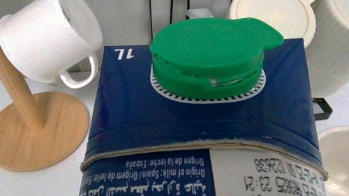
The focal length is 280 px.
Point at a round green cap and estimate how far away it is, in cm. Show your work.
Position in the image: (210, 58)
Endpoints: (152, 58), (264, 58)
Span in the image = 264 − 152 = 112 px
Physical span ≈ 3.1 cm
Depth = focal length × physical span / span in the image = 280 × 3.1 / 112 = 7.8 cm
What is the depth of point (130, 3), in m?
0.342
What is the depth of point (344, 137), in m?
0.243
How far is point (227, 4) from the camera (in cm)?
35.4
